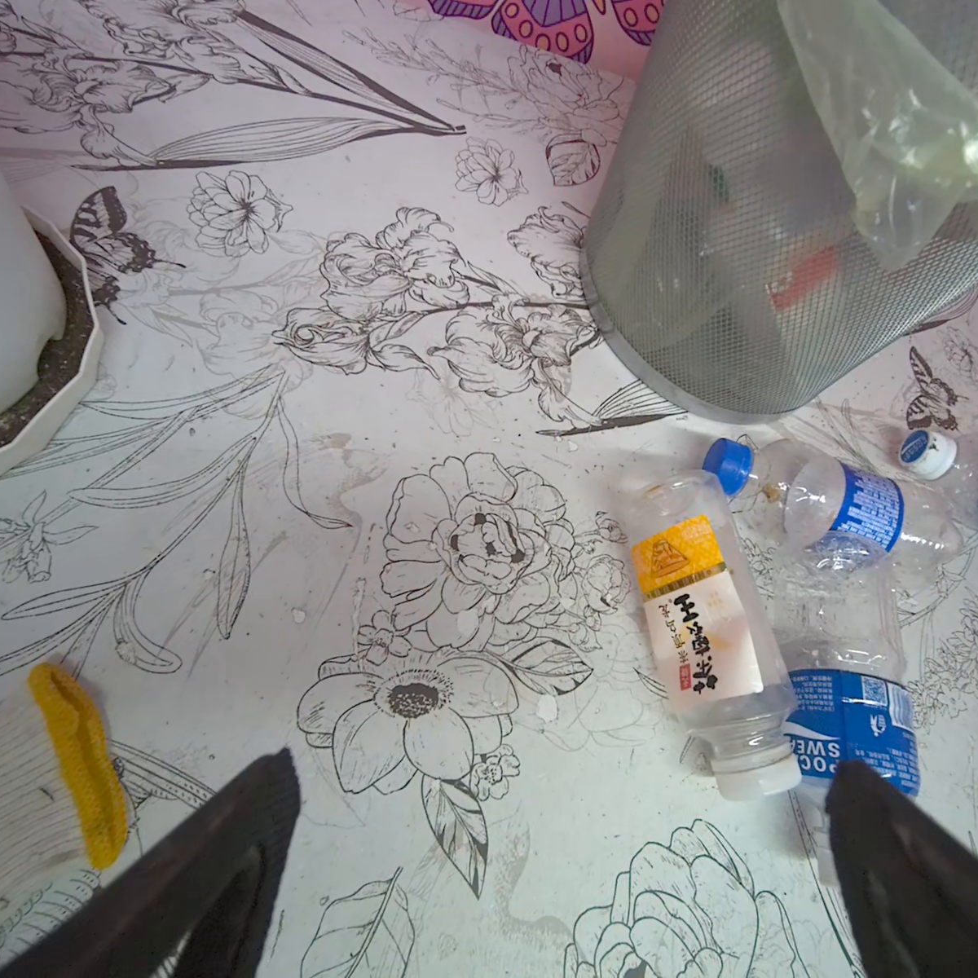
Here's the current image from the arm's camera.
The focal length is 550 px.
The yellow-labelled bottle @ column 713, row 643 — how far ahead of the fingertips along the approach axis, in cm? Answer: 15.0
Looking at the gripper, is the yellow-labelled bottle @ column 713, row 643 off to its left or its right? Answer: right
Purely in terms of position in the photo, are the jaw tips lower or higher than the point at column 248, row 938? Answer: higher
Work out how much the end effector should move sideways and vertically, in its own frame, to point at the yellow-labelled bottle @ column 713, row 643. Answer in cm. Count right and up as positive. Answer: (7.5, -10.7)
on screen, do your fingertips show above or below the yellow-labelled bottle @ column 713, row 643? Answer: below
